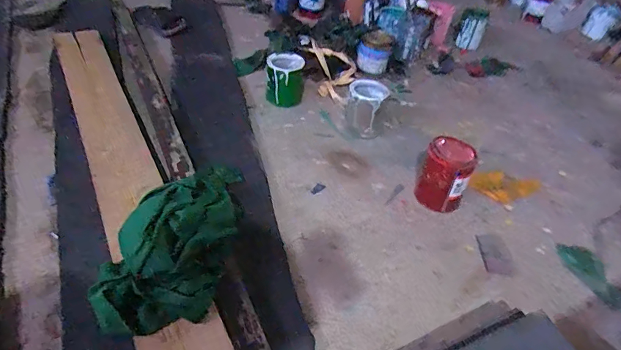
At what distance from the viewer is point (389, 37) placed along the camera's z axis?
4.718 ft

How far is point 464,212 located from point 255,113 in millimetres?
623

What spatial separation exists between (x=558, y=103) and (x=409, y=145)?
68.0 centimetres

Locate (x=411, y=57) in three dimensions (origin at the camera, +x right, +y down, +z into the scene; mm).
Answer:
(360, -416, 1443)

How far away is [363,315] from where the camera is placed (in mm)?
738

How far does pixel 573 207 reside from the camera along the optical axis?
1.001 meters

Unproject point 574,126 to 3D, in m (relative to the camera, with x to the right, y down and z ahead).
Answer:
(0.858, -0.158, 1.320)

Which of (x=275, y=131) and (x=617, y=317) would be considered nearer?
(x=617, y=317)

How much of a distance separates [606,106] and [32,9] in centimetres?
187.2

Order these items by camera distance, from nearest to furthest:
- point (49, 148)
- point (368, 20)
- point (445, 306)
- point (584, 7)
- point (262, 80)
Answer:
point (445, 306)
point (49, 148)
point (262, 80)
point (368, 20)
point (584, 7)

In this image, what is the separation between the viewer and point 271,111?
3.917ft

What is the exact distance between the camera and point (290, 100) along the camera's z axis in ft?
3.999

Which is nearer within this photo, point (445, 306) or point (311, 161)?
point (445, 306)

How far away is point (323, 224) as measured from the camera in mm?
891

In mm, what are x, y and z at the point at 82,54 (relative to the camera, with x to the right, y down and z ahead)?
(-696, -369, 1240)

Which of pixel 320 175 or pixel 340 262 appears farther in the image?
pixel 320 175

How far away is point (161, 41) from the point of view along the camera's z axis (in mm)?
1335

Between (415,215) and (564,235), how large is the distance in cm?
33.9

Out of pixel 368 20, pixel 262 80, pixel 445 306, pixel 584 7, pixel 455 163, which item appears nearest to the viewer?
pixel 445 306

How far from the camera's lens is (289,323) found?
0.693 meters

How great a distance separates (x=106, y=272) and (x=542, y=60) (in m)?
1.669

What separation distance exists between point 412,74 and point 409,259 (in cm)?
79.2

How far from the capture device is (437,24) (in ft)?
5.003
